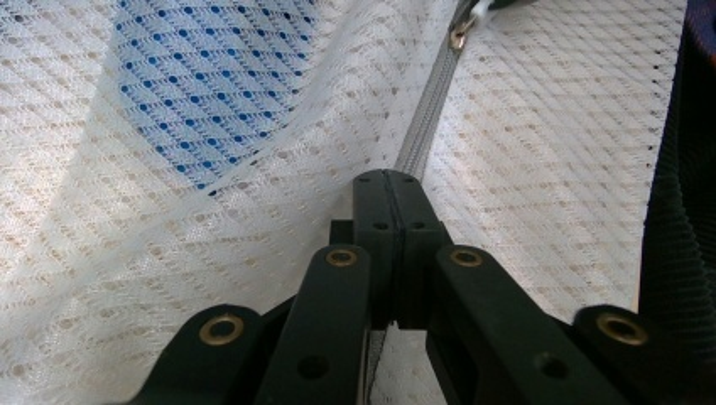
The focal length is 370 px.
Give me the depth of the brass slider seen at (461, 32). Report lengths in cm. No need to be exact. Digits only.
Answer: 12
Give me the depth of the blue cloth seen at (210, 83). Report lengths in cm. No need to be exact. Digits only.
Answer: 10
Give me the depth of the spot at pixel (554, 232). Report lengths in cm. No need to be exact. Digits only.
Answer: 11
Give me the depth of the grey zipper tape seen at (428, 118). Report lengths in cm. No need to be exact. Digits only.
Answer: 11
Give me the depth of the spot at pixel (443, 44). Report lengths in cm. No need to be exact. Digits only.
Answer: 12
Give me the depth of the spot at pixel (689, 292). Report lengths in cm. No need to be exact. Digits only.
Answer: 12
